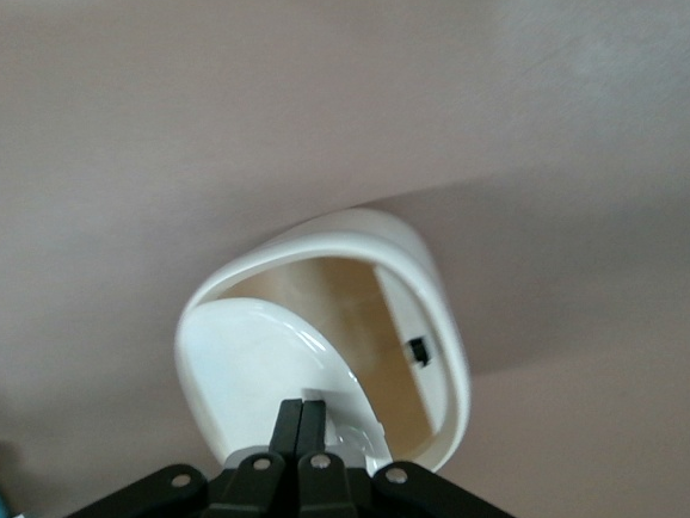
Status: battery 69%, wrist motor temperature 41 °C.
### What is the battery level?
69%

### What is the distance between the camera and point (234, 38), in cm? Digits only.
31.1

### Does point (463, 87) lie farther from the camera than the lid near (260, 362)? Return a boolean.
True

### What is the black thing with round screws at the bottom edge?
It is the robot's gripper.

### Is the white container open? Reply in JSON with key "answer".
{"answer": "yes"}

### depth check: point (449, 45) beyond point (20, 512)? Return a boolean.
False

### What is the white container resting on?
The white container is on a plain, greyish-beige surface.

